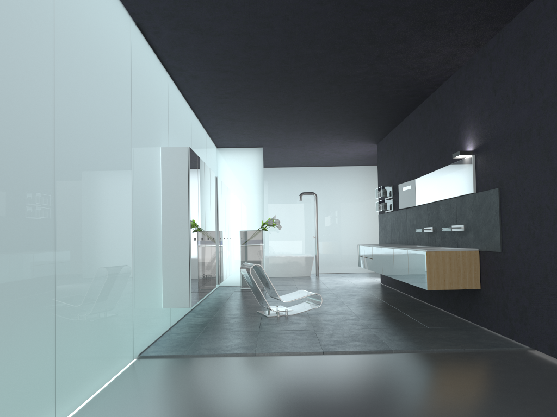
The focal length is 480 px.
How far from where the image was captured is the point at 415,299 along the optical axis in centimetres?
965

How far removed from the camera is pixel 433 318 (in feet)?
24.3

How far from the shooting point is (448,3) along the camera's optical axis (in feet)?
17.1

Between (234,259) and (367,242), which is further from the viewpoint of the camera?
(367,242)

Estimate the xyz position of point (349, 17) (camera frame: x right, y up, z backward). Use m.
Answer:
(0.81, 2.30, -5.50)

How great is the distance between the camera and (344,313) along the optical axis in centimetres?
806

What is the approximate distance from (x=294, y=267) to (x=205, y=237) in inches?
313

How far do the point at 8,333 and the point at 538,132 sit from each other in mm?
5171

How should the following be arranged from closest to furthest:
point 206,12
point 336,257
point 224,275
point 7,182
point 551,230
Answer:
point 7,182
point 551,230
point 206,12
point 224,275
point 336,257

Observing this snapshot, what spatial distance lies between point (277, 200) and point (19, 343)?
14.2 meters

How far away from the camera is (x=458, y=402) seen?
148 inches

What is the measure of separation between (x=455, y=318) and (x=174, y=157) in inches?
190

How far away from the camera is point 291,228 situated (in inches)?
667

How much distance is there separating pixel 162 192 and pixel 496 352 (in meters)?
4.59

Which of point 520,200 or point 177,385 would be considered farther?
point 520,200

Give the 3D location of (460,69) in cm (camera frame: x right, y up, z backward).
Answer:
(273, 223, -721)

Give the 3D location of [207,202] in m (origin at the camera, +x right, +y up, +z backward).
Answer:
(-1.22, 0.28, -8.32)

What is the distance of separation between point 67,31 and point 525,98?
15.4 feet

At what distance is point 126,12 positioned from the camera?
5205mm

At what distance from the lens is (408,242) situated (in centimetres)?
1020

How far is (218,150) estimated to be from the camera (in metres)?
13.2

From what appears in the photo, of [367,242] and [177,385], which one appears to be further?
[367,242]

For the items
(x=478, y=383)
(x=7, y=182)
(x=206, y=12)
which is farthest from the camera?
(x=206, y=12)
